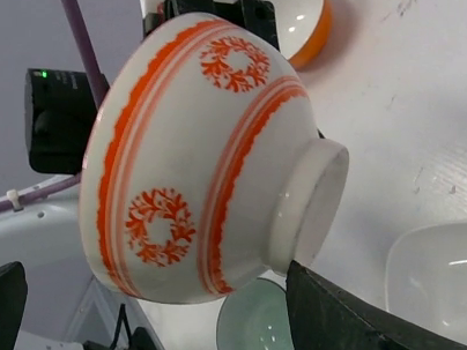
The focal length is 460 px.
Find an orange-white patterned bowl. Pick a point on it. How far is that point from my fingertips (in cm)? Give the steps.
Where the fingertips would meet: at (152, 275), depth ≈ 14.9 cm
Orange-white patterned bowl: at (213, 185), depth ≈ 13.1 cm
Forward = object depth − fingertip depth = 13.1 − 14.9 = -1.8 cm
Right of the fingertips ≈ 1.8 cm
Down from the fingertips ≈ -2.8 cm
Total distance = √(forward² + right² + down²) = √((-1.8)² + 1.8² + (-2.8)²) = 3.8 cm
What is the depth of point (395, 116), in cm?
45.1
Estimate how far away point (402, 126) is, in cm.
44.3
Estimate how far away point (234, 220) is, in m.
0.136
